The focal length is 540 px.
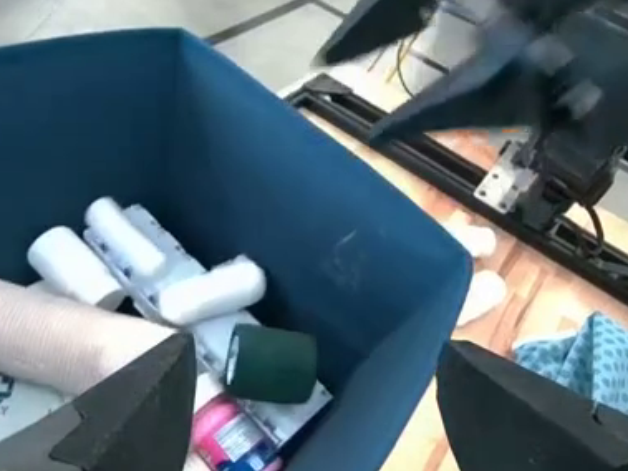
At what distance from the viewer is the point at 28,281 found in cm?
38.9

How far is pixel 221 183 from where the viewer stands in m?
0.411

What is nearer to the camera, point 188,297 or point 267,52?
point 188,297

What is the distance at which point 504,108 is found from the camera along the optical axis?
0.264m

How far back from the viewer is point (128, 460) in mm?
65

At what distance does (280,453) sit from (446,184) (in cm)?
52.9

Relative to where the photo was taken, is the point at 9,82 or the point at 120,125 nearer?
the point at 9,82

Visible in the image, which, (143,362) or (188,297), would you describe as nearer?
(143,362)

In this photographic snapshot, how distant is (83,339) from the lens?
33.7cm

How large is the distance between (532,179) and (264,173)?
0.519m

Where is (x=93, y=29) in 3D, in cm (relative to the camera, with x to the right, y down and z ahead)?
(-101.7, -94.8, 243.1)

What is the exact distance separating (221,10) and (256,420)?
9.276 feet

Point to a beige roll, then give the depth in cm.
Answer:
(40, 334), 33.4 cm

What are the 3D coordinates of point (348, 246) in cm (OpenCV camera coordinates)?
(2.1, 0.7, 35.0)

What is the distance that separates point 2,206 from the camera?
0.338 meters

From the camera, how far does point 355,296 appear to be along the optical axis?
1.190 ft

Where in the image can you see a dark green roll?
(272, 364)

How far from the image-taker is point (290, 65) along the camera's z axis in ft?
8.612

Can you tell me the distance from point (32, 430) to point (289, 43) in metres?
2.876
